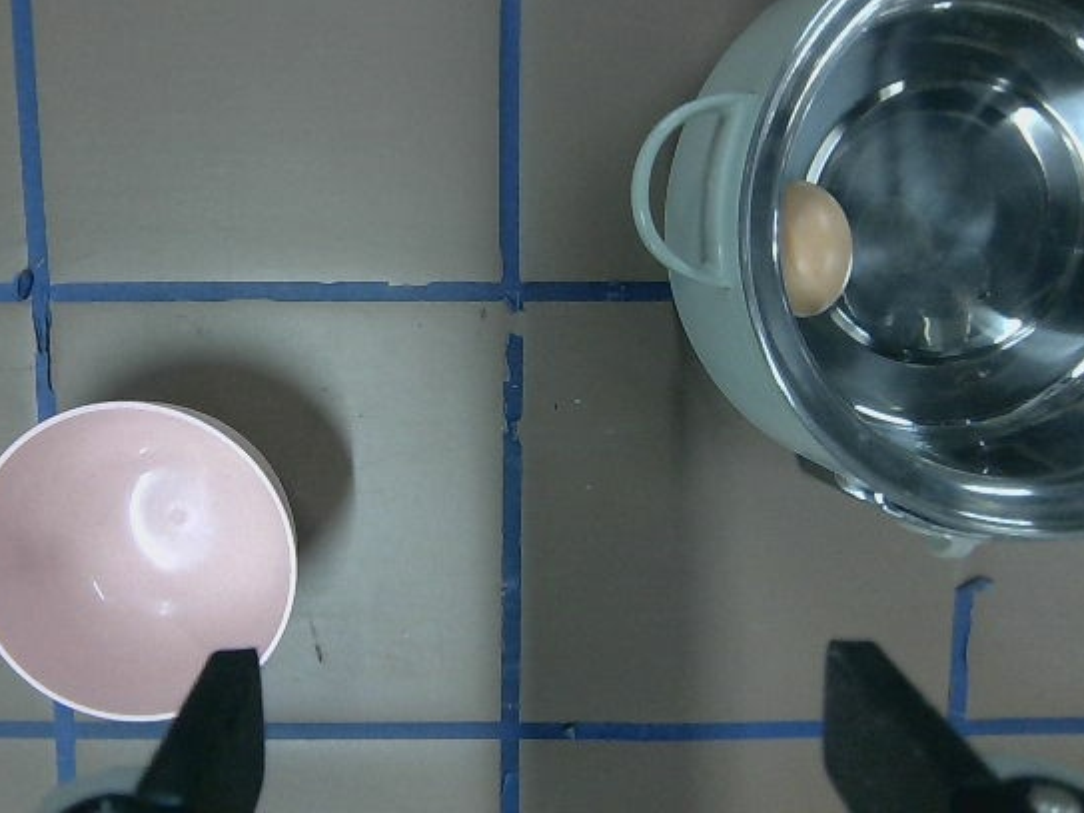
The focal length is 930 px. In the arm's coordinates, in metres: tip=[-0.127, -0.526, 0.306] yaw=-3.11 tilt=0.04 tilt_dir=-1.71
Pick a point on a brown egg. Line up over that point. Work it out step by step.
Brown egg: pixel (815, 244)
Spot straight below the gripper: (490, 403)
Gap right in the image ≈ 0.134 m
Gap up in the image ≈ 0.076 m
Image right, in the arm's axes = (cos(yaw), sin(yaw)) = (cos(-3.11), sin(-3.11)) = (-1.000, -0.032)
Image up, in the arm's axes = (-sin(yaw), cos(yaw)) = (0.032, -1.000)
Move = gap right · image right + gap up · image up = 0.134 · (-1.000, -0.032) + 0.076 · (0.032, -1.000) = (-0.132, -0.080) m
Target = tip + move = (-0.127, -0.526) + (-0.132, -0.080) = (-0.259, -0.606) m
Distance to move = √((-0.132)² + (-0.080)²) = 0.154 m
Lined up to begin with (within 0.02 m)? 0.154 ≥ 0.02, so no
